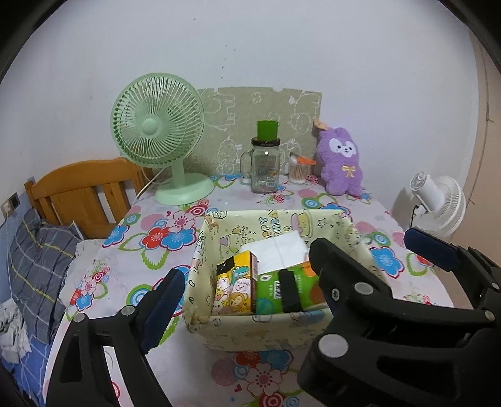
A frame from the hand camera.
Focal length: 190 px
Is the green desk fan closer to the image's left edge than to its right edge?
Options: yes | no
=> yes
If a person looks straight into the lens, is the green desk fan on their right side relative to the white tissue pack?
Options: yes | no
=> yes
